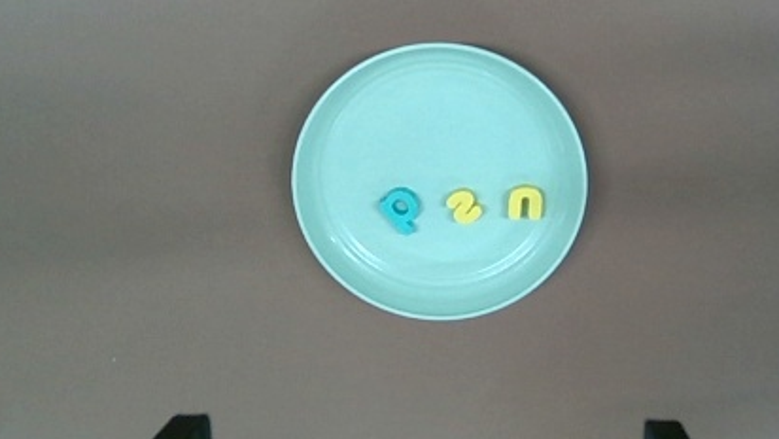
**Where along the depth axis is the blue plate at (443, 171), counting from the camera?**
51.2 centimetres

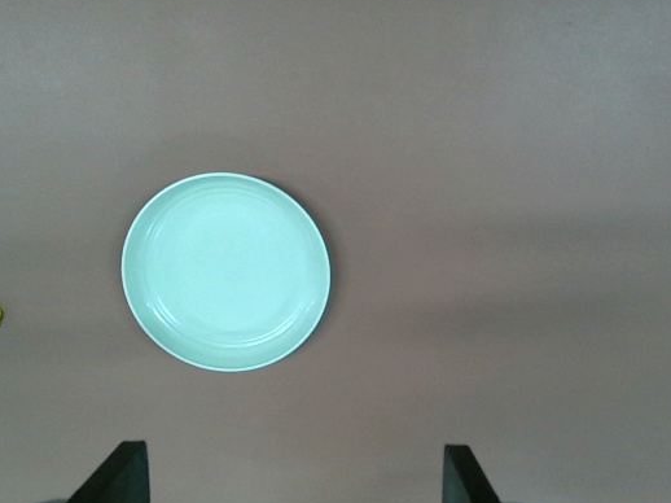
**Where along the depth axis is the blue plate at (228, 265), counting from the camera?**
50.0 centimetres

